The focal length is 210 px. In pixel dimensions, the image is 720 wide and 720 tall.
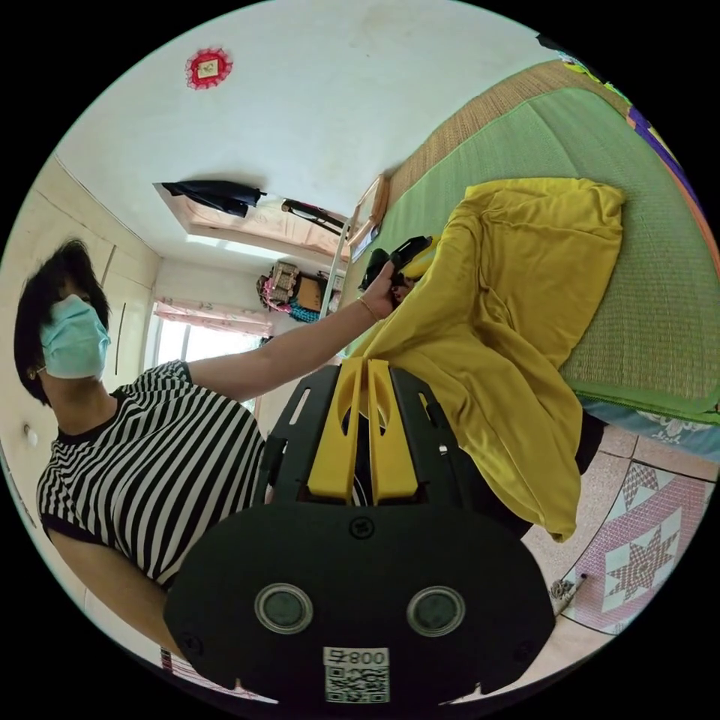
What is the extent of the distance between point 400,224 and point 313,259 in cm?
180.9

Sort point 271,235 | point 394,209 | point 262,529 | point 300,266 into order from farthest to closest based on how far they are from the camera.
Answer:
point 300,266, point 271,235, point 394,209, point 262,529

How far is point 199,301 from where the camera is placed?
2.59 m

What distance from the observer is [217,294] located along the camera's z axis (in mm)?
2690

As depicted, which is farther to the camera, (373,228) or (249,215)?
(249,215)

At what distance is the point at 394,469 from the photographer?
0.211ft

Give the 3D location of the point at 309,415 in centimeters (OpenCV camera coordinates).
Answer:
(-2.2, 2.0, 8.1)

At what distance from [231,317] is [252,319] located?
1.115 feet

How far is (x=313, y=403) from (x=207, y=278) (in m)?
3.74

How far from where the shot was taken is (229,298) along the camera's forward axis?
2774mm

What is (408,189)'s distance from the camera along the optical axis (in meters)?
0.66

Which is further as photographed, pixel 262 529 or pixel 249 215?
pixel 249 215

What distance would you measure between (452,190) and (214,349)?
144.78 inches

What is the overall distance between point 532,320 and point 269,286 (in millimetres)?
2697

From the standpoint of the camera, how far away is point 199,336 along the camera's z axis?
2818 mm

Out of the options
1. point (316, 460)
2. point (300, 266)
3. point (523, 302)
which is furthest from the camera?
point (300, 266)

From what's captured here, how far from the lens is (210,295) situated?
104.14 inches

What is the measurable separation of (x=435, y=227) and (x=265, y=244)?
2.19 m

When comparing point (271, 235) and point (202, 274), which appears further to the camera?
point (202, 274)

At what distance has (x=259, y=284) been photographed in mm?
2498

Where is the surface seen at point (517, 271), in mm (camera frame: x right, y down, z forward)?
(242, -145, 259)

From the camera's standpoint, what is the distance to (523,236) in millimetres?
245

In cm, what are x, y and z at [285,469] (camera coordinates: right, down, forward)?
(-2.6, 3.5, 6.2)
